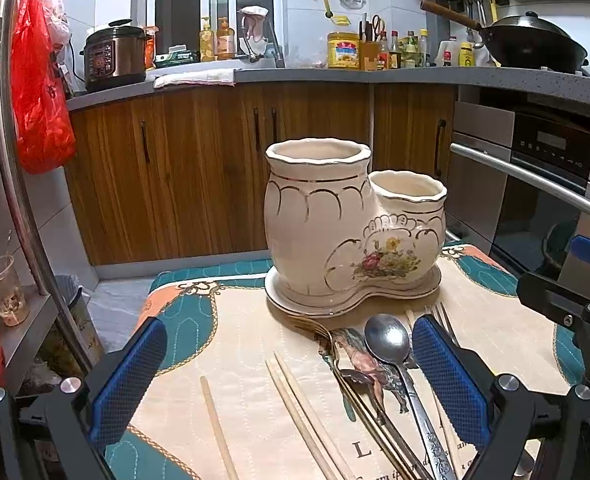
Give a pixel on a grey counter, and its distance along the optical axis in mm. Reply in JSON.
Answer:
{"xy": [315, 77], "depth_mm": 953}

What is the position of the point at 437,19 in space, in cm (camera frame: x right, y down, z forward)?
(72.1, -109.3, 111.0)

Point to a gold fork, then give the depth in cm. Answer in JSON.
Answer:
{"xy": [340, 372], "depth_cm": 22.1}

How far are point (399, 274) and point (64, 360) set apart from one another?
2.610ft

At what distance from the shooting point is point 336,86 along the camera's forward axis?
1.000 metres

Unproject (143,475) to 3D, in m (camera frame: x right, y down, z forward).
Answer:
(-0.095, 0.150, 0.133)

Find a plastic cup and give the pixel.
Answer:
[3,290]

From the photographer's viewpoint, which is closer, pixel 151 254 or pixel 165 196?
pixel 165 196

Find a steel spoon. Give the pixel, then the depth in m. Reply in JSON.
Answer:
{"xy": [390, 348], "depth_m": 0.234}

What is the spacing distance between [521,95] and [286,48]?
127.4cm

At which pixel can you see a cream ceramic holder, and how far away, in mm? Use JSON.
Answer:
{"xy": [350, 223], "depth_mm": 226}

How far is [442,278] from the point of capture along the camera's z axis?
0.328 metres

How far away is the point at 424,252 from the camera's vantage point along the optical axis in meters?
0.254

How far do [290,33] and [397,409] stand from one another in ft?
5.496

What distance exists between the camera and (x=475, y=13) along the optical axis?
2.894ft

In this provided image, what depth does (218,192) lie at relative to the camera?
1092mm

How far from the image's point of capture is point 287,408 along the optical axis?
0.196 meters

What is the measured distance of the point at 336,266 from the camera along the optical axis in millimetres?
239

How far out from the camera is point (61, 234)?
0.893 m

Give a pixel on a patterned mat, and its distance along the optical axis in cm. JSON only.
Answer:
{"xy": [251, 407], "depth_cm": 19.6}

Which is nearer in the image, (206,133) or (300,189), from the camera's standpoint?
(300,189)

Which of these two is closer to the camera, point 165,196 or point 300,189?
point 300,189

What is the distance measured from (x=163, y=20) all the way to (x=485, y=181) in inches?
68.31
